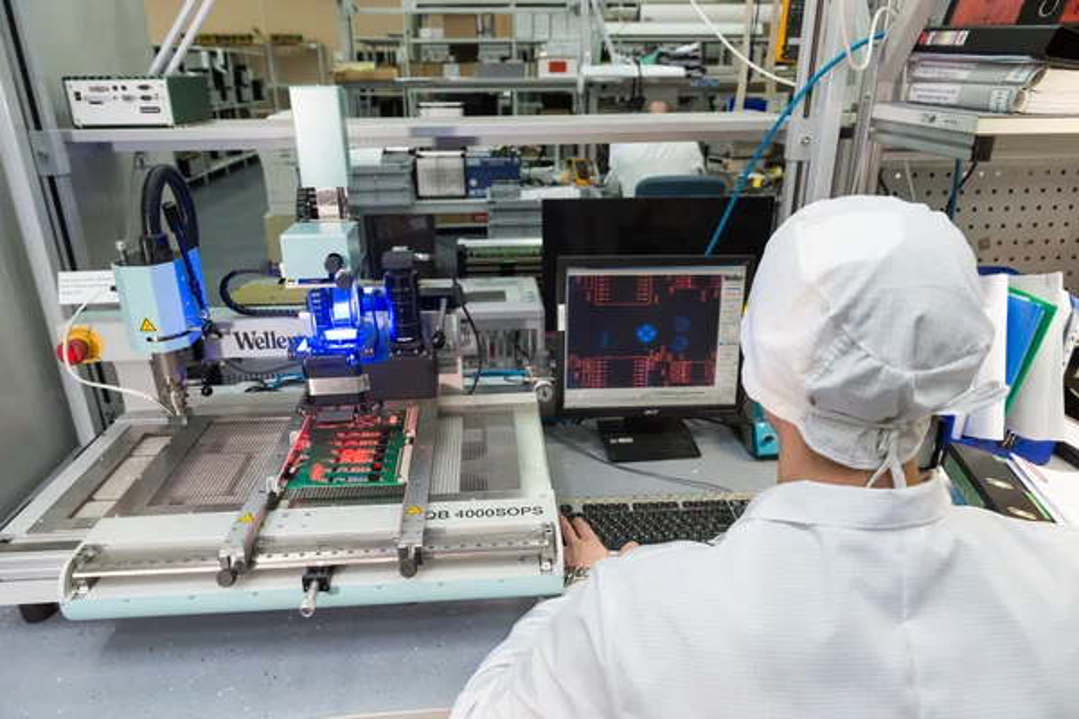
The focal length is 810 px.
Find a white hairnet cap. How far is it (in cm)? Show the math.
Pixel: (865, 328)
Edge pixels: (862, 468), (869, 198)
Apparent size = √((869 - 862)² + (468 - 198)²) = 270 px
Physical size ≈ 26.1 cm
Depth = focal length · physical size / apparent size = 810 · 26.1 / 270 = 78.3 cm
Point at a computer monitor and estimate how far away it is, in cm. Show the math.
Pixel: (648, 230)
Edge pixels: (543, 241), (774, 216)
Apparent size = √((774 - 543)² + (241 - 216)²) = 232 px
Physical size ≈ 47.3 cm
Depth = focal length · physical size / apparent size = 810 · 47.3 / 232 = 165.1 cm
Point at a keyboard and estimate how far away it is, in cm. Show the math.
Pixel: (659, 516)
Edge pixels: (565, 514), (741, 514)
Apparent size = 741 - 565 = 176 px
Physical size ≈ 27.5 cm
Depth = focal length · physical size / apparent size = 810 · 27.5 / 176 = 126.6 cm
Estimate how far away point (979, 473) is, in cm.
125.1
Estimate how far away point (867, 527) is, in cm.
78.3
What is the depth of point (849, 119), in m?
1.421
